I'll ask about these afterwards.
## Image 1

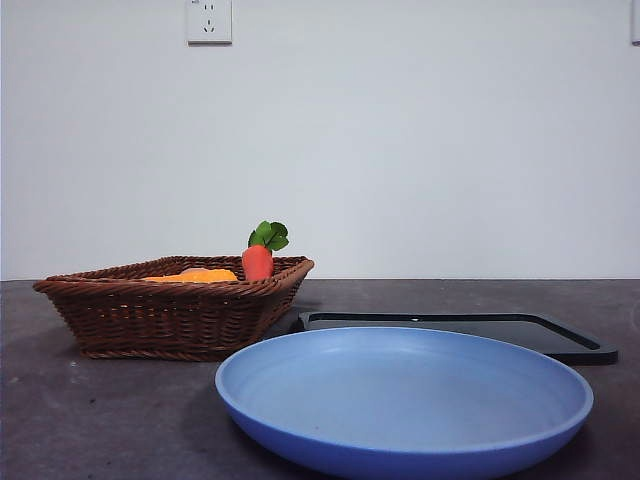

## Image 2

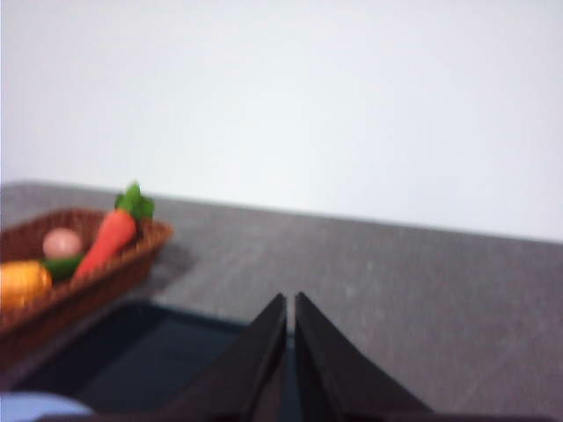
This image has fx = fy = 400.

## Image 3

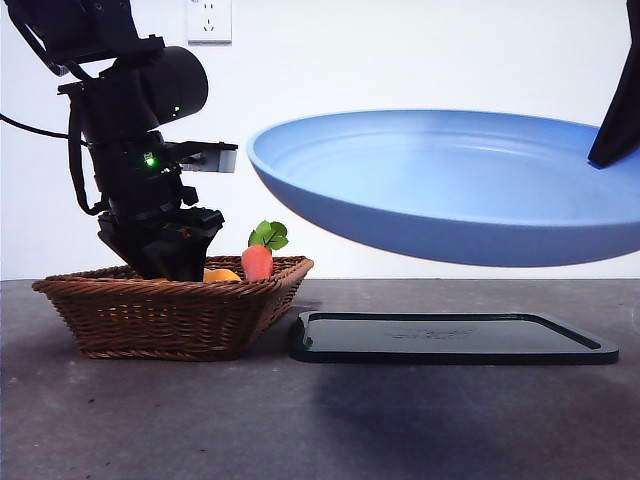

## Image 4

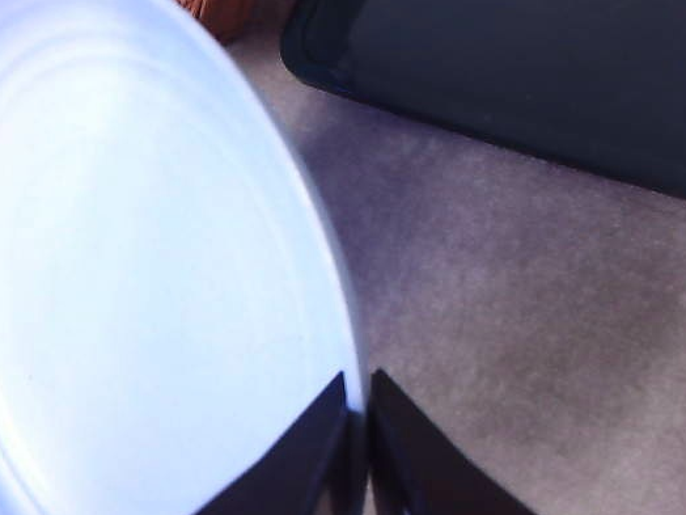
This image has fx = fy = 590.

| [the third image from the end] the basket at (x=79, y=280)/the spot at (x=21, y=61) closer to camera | The basket at (x=79, y=280) |
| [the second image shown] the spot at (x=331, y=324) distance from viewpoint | 10cm |
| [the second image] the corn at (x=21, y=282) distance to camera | 41cm |
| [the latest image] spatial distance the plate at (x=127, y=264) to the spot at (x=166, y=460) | 6cm |
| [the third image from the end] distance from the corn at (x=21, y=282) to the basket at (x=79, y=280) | 7cm |
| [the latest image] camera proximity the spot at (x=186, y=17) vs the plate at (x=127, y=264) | The spot at (x=186, y=17) |
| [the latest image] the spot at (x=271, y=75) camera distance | 33cm |
